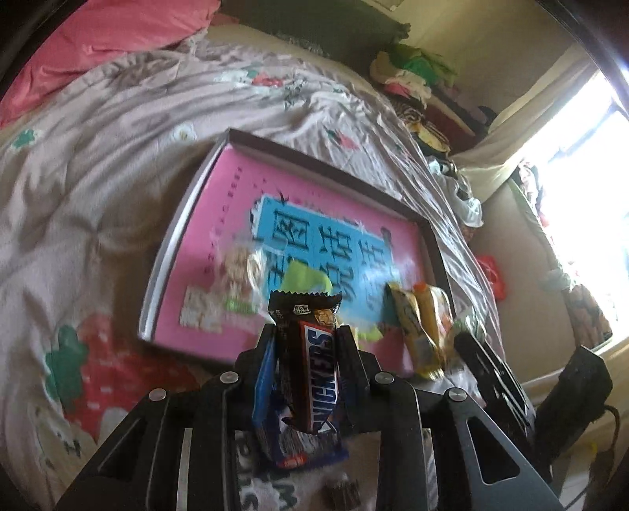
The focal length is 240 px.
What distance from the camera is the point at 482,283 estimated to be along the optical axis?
394mm

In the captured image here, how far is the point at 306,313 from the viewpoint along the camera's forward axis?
0.119 m

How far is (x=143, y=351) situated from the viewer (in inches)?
4.63

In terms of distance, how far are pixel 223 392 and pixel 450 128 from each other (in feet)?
6.232

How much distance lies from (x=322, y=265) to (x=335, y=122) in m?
0.384

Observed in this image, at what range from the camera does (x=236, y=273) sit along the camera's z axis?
15.0cm

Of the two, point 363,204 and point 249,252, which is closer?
point 249,252

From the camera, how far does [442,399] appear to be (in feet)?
0.216

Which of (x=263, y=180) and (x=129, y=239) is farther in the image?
(x=263, y=180)

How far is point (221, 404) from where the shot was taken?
0.064 m

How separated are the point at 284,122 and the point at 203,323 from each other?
0.339 metres

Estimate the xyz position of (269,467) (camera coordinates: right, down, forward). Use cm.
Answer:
(-2.7, 13.4, 12.2)

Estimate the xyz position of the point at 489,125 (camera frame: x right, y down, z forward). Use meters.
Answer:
(1.374, -1.098, 1.229)

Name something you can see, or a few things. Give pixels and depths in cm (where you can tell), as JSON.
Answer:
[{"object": "small dark sweet", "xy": [343, 492]}, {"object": "clear packet", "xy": [240, 275]}, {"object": "tray", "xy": [189, 220], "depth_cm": 18.0}]

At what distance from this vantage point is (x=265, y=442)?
0.126m

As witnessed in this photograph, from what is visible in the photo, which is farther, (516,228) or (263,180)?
(516,228)

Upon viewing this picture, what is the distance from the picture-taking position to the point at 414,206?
1.376 ft

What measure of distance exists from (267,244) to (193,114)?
19.8cm
